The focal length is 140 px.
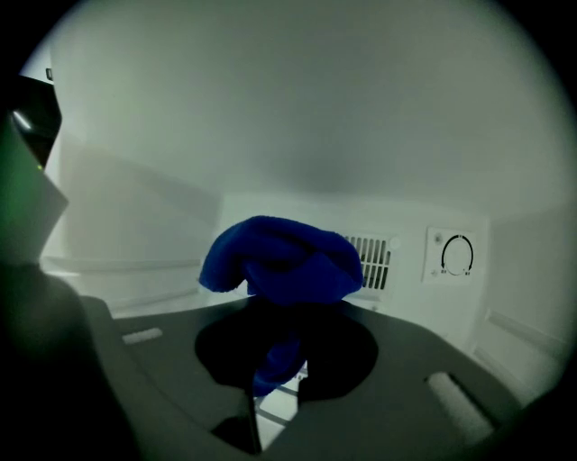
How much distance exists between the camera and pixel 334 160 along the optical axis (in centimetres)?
8.2

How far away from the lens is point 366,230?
0.117 metres

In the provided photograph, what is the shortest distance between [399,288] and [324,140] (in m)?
0.137

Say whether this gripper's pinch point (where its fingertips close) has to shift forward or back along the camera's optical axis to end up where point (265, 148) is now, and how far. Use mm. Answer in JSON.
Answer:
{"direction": "back", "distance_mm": 28}

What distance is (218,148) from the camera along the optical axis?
0.254ft

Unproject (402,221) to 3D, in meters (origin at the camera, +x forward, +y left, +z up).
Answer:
(0.105, -0.103, 0.006)

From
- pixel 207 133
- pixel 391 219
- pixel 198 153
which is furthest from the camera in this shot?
pixel 391 219

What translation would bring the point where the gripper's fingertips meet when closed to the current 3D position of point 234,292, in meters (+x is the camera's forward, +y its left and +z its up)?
(0.054, 0.065, -0.031)

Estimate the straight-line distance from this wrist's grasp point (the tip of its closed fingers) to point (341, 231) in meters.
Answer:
0.077

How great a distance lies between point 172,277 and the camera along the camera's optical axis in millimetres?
127

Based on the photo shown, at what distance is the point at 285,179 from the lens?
0.120 metres

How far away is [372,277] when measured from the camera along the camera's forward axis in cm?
11.1

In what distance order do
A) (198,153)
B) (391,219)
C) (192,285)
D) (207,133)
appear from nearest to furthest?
(207,133) < (198,153) < (391,219) < (192,285)

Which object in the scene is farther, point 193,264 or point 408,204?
point 193,264

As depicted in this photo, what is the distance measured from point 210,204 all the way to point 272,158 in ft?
0.418

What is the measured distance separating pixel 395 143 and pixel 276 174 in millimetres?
89

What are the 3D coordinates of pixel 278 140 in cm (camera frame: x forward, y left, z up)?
(7.0, 0.7, 5.0)

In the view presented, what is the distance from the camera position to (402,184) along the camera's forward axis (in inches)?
3.39

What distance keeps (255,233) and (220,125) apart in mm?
63

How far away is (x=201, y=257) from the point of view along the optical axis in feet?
0.541

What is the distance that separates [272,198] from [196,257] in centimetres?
12.8

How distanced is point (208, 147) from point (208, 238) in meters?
0.133

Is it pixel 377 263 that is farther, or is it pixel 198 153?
pixel 377 263

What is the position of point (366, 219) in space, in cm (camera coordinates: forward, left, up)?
(11.8, -7.1, 0.8)

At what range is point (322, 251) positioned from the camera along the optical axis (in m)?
0.091

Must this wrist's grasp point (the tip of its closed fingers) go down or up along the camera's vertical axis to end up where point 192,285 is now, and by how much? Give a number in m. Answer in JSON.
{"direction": "down", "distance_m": 0.025}

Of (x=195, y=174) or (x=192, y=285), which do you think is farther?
(x=192, y=285)
